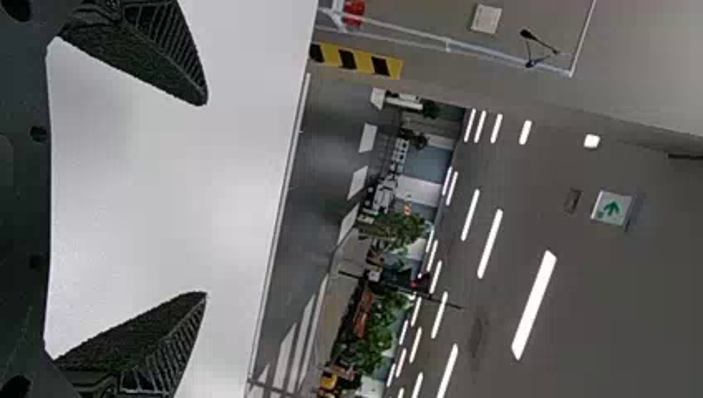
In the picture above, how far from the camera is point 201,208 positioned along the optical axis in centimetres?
33.3

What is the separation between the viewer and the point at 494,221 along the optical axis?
6183 millimetres

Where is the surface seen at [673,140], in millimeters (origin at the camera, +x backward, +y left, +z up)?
(-1927, -1747, 312)

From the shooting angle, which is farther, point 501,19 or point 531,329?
point 531,329

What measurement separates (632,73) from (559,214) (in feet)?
8.206

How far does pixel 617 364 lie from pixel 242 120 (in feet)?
10.152

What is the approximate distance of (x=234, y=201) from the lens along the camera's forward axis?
0.396 metres

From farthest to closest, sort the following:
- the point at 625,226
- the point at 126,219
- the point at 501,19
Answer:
the point at 625,226, the point at 501,19, the point at 126,219

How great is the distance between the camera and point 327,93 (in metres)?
3.706

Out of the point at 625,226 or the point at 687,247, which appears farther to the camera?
the point at 625,226

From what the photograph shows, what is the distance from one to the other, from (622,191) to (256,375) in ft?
12.512

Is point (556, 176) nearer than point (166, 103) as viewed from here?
No

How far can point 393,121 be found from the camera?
1117.5 centimetres

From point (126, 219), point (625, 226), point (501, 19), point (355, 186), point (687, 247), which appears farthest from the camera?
point (355, 186)

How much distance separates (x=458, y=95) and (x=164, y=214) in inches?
82.23

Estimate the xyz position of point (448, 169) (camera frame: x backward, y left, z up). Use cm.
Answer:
(-1246.1, -335.7, 95.8)

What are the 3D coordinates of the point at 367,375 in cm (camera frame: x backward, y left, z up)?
(-971.4, -42.3, -483.9)

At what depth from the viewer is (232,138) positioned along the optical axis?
0.358m

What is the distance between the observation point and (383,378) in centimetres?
1005.1

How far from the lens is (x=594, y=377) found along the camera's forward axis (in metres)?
2.633

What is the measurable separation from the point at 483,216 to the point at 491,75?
584.0 cm

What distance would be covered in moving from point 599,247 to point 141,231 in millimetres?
3570

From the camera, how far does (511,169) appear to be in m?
6.168
